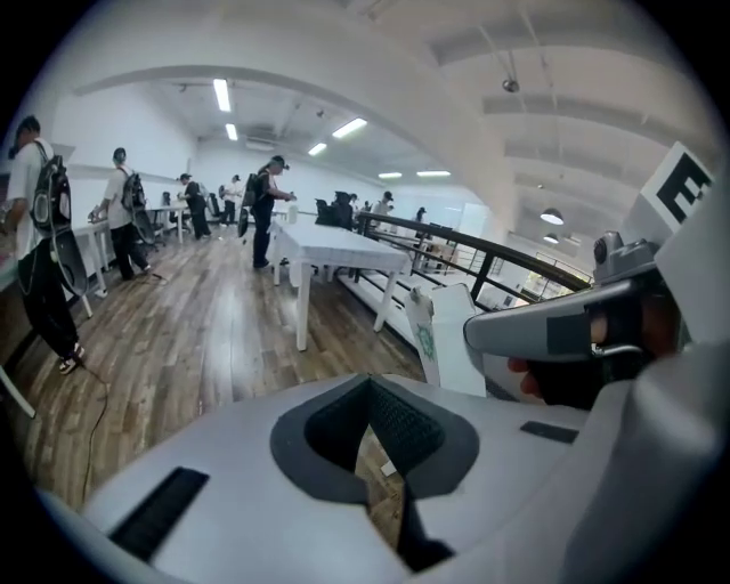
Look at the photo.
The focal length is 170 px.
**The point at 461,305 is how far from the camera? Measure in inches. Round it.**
It's 5 in away.

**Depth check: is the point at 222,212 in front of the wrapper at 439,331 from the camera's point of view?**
Nope.

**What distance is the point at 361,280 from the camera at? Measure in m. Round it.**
Looks like 2.30 m.

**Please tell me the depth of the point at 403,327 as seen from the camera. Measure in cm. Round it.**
152 cm or so.

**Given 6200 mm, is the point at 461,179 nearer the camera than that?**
Yep.

